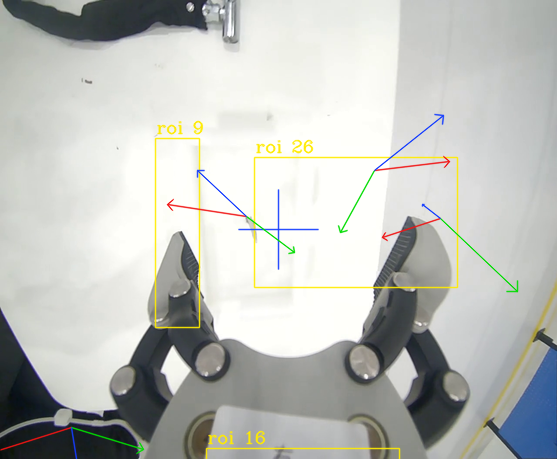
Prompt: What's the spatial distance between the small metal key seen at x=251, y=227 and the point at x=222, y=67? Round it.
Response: About 0.19 m

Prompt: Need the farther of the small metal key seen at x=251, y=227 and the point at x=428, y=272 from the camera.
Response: The small metal key seen at x=251, y=227

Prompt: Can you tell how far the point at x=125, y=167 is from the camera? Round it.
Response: About 0.24 m

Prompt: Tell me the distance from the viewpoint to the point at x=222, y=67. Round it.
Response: About 0.23 m

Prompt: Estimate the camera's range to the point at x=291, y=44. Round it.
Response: About 0.24 m

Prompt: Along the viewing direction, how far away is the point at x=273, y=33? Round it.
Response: About 0.23 m

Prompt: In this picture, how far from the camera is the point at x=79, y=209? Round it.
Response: About 0.24 m

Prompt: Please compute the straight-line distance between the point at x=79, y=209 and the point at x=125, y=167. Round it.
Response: About 0.08 m

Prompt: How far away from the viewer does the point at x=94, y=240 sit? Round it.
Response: About 0.25 m

